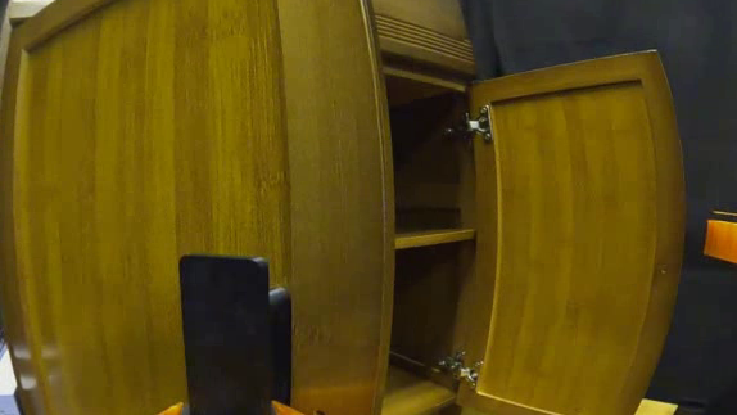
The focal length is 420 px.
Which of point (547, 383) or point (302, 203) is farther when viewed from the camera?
point (547, 383)

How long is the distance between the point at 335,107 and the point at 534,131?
0.41 metres

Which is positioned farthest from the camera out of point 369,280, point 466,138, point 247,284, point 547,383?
point 466,138

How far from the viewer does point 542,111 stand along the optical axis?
1.494 feet

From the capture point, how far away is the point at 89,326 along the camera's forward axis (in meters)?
0.18

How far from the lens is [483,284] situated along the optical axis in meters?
0.53

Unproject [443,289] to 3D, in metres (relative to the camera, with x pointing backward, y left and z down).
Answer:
(-0.607, -0.119, 0.136)

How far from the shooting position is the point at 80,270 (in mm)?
181

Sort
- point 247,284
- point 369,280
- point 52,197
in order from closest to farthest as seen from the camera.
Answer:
point 247,284 → point 369,280 → point 52,197

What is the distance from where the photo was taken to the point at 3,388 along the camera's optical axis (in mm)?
206

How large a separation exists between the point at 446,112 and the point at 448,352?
391mm

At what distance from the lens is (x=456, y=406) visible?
566 millimetres

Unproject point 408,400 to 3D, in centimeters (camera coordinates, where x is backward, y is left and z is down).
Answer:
(-55.6, -8.3, 31.8)

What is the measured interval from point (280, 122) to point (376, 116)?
35mm

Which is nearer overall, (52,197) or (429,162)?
(52,197)

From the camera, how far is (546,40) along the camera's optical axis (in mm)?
1029

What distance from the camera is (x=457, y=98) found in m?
0.54

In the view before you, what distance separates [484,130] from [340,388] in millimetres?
451

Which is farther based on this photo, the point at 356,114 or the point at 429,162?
the point at 429,162

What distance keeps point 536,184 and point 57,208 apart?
47.9 centimetres

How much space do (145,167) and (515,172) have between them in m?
0.43

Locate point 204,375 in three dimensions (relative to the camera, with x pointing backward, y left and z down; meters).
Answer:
(-0.099, 0.042, 0.054)

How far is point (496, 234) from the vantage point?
511mm
